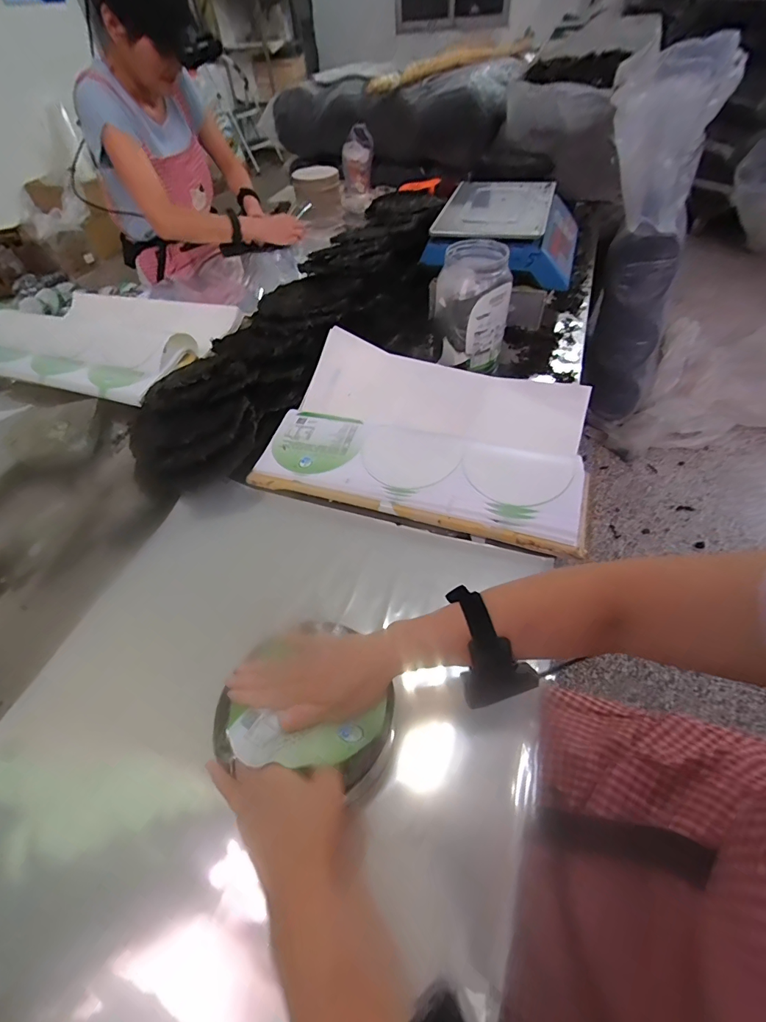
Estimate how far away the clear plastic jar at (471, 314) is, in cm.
79.2
